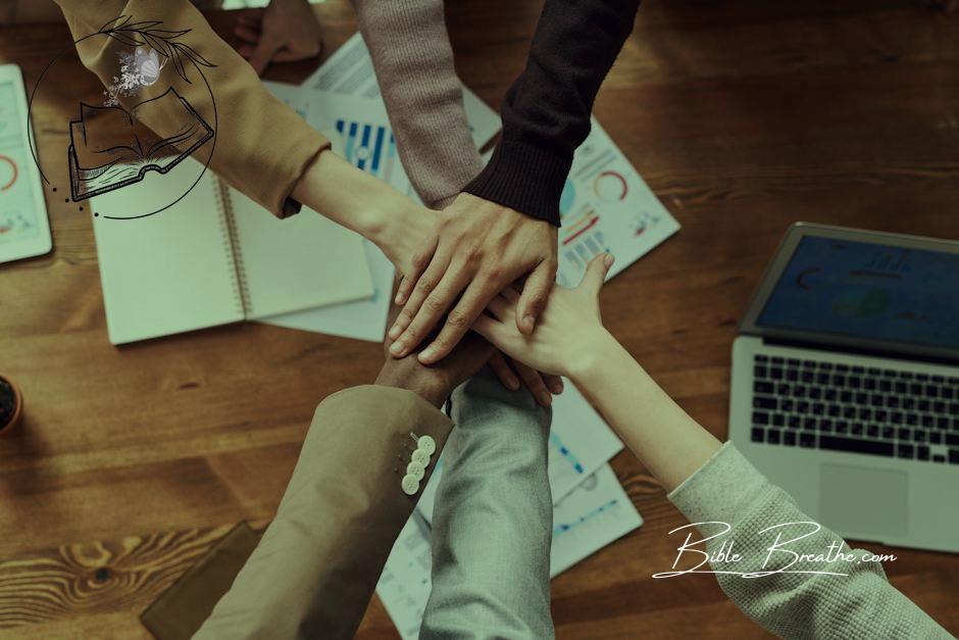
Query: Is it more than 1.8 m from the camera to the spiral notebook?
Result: no
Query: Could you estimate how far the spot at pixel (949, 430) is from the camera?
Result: 1.27 m
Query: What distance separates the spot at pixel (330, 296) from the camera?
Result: 1.30 m
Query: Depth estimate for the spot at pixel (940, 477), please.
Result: 1.26 m
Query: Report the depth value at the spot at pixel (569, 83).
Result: 1.17 m
